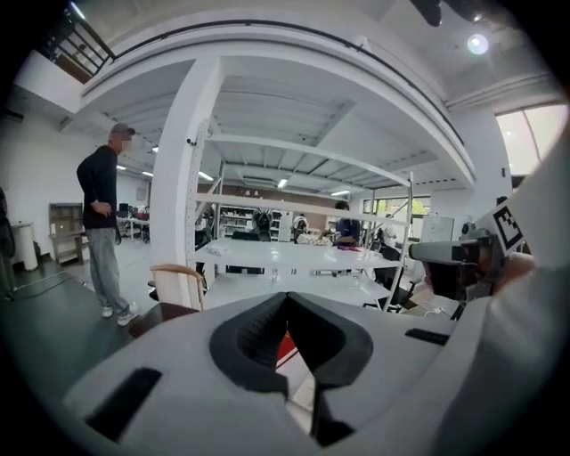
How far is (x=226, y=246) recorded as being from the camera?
3.800 ft

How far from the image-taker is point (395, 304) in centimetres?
135.8

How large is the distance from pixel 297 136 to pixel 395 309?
11.302 feet

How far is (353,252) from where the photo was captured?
1433mm

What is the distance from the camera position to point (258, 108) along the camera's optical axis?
1.56 meters

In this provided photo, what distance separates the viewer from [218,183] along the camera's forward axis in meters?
1.30

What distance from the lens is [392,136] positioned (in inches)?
64.37

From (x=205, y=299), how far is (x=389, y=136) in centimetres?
329.0

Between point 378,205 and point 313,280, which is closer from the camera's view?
point 313,280

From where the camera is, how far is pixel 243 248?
115.5 cm

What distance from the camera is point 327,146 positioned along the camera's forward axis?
2393mm

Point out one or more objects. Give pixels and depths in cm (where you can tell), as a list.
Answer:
- red book [283,348]
- chair [177,276]: 72.6 cm

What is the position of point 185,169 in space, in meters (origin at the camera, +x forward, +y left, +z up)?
(0.714, 0.638, 0.370)

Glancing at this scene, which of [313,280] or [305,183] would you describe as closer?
[313,280]

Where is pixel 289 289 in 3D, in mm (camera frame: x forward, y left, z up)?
(1249, -43, -620)

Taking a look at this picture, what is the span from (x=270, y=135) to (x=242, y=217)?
150.92 inches

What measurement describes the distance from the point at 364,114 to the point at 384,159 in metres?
1.61

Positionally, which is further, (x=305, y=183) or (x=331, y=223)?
(x=331, y=223)
